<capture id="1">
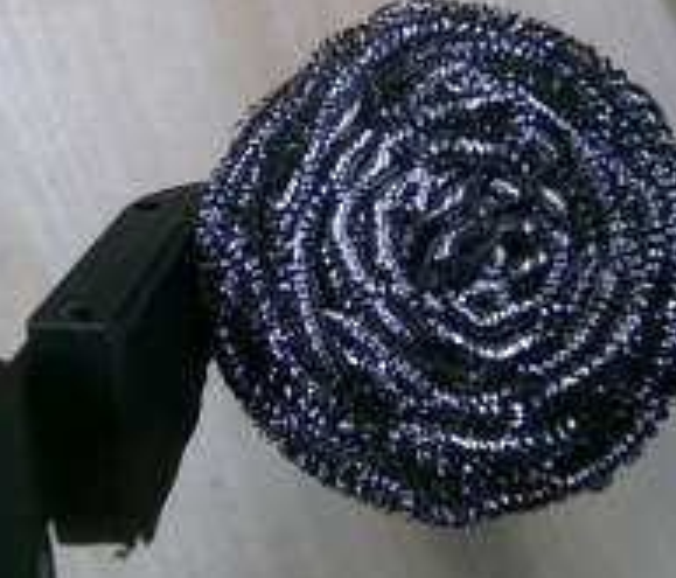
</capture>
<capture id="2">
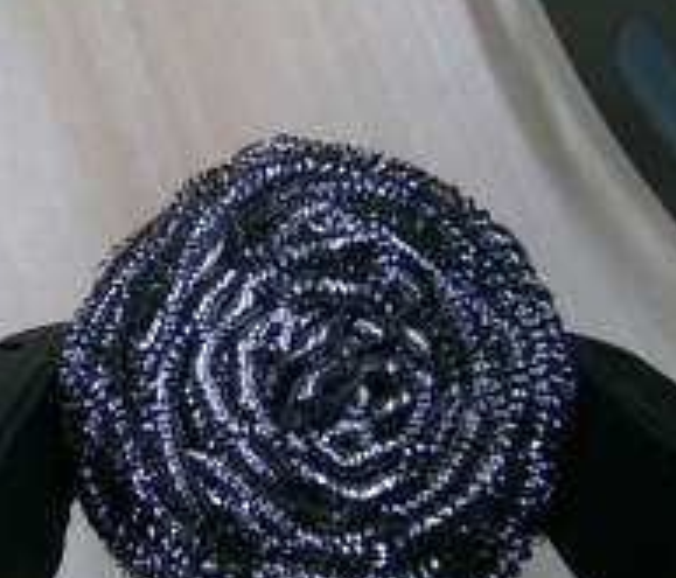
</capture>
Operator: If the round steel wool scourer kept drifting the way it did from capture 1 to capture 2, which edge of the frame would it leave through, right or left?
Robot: left
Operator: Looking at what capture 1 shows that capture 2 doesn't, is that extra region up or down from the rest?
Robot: down
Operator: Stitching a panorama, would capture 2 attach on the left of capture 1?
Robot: no
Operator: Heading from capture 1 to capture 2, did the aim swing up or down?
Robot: up
